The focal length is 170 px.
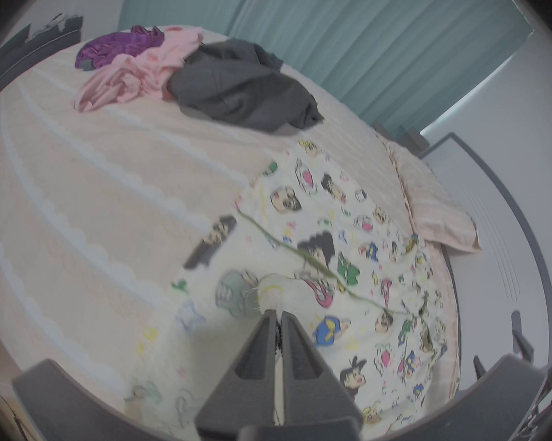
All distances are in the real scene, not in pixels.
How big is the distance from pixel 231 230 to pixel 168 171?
0.316ft

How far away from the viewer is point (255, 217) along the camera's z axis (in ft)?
0.586

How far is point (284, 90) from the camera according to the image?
9.11 inches

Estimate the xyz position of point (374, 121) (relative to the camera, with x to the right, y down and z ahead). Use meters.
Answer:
(0.871, -0.888, 1.213)

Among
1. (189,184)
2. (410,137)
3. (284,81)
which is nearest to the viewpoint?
(189,184)

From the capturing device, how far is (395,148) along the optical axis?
738mm

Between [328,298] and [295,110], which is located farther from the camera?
[295,110]

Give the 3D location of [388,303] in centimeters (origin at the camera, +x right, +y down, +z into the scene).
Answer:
(18.1, 13.2, 21.4)

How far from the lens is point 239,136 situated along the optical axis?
23.7 cm

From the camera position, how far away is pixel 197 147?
0.190 metres

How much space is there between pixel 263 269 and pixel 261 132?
0.229 metres

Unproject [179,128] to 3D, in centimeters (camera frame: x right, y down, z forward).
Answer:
(-13.0, -12.6, 18.9)

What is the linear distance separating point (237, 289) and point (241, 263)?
0.024m

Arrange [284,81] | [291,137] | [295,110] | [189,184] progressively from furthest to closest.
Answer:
[291,137] → [295,110] → [284,81] → [189,184]

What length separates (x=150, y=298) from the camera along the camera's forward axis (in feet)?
0.328

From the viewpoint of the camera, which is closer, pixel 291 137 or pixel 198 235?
pixel 198 235

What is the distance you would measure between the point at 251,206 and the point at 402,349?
0.337 metres

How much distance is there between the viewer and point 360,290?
195 millimetres

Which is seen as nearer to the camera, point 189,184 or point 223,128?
point 189,184

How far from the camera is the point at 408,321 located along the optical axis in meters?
0.210

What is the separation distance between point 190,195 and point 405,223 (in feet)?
1.786

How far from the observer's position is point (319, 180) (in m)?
0.270

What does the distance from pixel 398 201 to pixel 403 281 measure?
0.306 m
